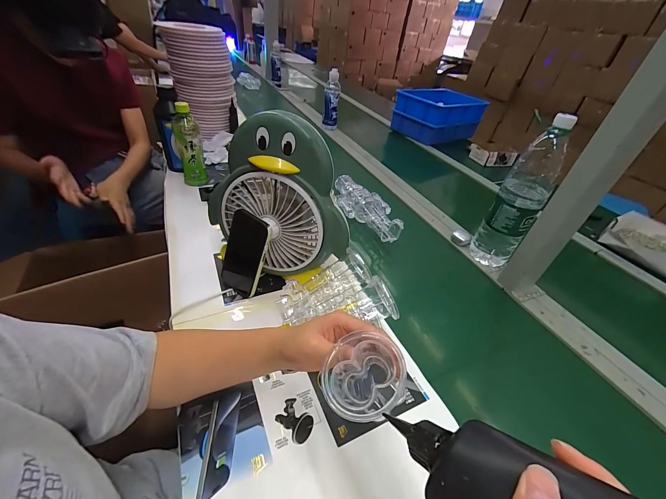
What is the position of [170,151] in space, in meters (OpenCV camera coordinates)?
(-0.448, -0.272, 0.797)

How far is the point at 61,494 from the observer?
216mm

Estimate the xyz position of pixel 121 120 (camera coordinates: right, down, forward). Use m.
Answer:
(-0.760, -0.462, 1.034)

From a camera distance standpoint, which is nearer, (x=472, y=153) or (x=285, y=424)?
(x=285, y=424)

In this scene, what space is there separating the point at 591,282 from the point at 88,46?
1.500m

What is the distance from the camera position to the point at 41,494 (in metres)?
0.204

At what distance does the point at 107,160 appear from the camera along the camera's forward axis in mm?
1022

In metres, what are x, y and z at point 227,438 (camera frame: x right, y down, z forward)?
(-0.130, 0.232, 0.353)

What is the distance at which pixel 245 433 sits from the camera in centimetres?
36.0

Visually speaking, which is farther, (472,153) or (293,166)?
(472,153)

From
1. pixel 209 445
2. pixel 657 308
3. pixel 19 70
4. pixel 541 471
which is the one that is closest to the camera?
pixel 541 471

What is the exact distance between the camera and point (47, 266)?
3.342 feet

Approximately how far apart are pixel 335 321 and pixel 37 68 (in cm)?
119.6

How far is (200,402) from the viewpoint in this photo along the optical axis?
1.255 ft

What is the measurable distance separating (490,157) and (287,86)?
1.276m

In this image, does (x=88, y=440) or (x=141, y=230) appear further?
(x=141, y=230)

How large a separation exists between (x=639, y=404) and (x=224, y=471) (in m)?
0.626

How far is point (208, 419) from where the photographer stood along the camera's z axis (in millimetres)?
368

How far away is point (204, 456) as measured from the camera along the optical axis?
338 mm

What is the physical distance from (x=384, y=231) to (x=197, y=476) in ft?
1.728

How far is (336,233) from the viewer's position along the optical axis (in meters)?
0.490

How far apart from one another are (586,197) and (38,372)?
732mm

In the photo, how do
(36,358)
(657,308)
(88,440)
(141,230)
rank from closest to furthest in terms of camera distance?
(36,358)
(88,440)
(657,308)
(141,230)
